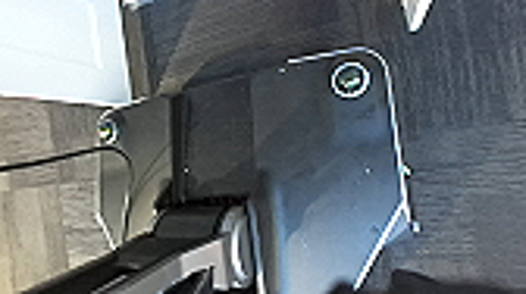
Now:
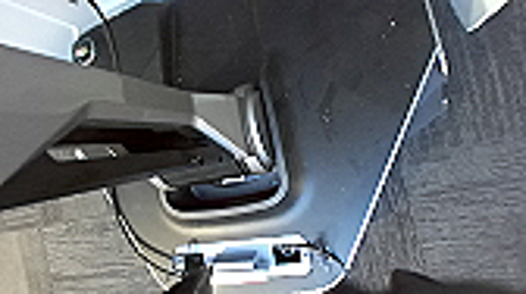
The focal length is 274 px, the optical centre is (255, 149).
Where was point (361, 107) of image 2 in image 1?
[334, 239]
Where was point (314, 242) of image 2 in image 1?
out of view
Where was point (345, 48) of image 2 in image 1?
[326, 183]
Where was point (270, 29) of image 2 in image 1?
[264, 150]
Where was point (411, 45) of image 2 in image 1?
[382, 194]
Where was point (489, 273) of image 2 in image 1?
out of view
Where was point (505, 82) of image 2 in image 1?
[492, 189]
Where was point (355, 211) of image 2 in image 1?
out of view
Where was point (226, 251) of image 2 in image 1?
out of view
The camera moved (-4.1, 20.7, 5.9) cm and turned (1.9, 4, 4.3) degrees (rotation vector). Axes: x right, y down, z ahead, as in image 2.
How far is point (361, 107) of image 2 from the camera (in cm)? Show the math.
In image 1: (334, 239)
Lens distortion: small
With the camera's turn undone = (334, 239) rotated by (-1.9, -4, -4.3) degrees = (321, 242)
Parallax in y = 242 - 107 = 135 px
Pixels from centre = 242 - 149 = 93 px
Depth = (focal length · move down - pixels from centre · move ahead) / parallax = (274 · 20.7 - 93 · 5.9) / 135 = (5671.8 - 548.7) / 135 = 5123.1 / 135 = 37.9 cm
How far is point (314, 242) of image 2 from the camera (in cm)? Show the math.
In image 1: out of view, so can't triangulate
Depth ≈ 38.7 cm
